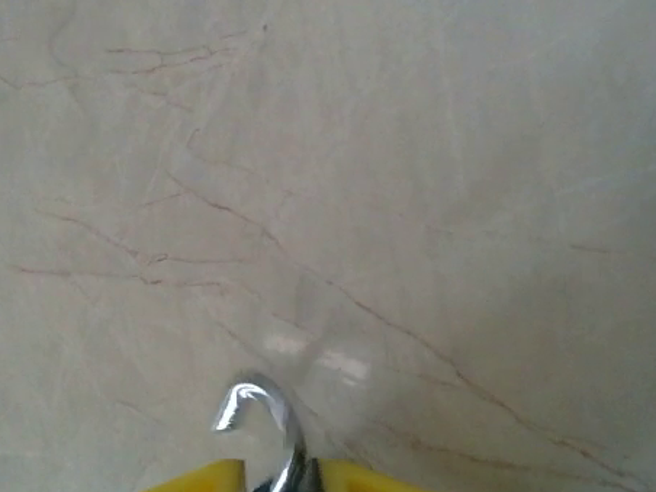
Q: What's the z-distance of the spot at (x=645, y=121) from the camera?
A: Roughly 0.079 meters from the viewpoint.
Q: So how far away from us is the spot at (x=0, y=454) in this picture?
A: Around 0.175 meters.
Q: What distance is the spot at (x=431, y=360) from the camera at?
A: 0.097 meters from the camera.
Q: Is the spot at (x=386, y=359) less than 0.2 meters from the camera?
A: yes
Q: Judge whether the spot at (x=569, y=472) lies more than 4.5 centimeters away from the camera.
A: yes
